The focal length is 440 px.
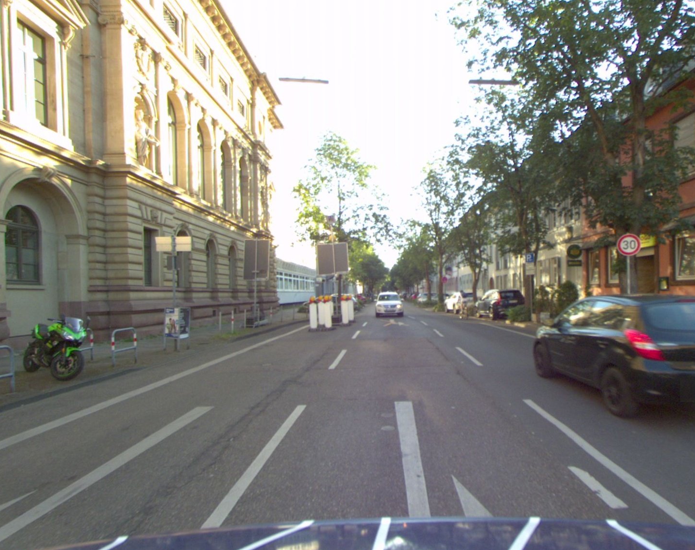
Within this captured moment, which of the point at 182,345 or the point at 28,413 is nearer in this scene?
the point at 28,413

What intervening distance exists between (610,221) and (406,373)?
24.9ft

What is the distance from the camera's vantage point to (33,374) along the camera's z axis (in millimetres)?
9073

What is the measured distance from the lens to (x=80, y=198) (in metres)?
15.0

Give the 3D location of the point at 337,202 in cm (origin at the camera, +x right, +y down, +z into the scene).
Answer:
(-55, -545, 3422)

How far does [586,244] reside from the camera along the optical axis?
2181cm

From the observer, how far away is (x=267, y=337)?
1879 centimetres

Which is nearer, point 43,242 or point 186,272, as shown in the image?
point 43,242

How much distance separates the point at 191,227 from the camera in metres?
21.0

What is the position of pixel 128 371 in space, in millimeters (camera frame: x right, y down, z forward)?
(-4916, 2234, 10407)

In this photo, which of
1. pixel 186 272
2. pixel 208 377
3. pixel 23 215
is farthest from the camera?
pixel 186 272

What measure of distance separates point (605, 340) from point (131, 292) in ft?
47.8

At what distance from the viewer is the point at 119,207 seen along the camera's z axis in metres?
15.7

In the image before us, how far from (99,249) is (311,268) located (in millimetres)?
40574

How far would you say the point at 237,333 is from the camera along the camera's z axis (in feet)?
61.2

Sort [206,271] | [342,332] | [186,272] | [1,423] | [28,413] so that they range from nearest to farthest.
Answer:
[1,423] → [28,413] → [342,332] → [186,272] → [206,271]

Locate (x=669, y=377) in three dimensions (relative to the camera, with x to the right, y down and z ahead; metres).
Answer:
(3.10, 0.98, 3.90)

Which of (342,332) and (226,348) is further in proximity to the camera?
(342,332)

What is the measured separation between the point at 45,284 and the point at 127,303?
2260 mm

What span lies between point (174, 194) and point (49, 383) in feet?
35.8

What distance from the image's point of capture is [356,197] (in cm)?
3231

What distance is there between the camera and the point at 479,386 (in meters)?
7.44

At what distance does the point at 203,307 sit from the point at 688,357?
20.3m
